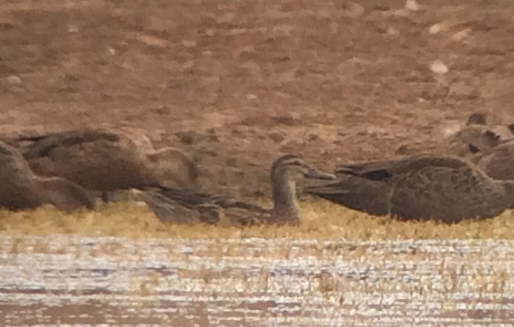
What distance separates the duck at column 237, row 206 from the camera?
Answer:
1.65 meters
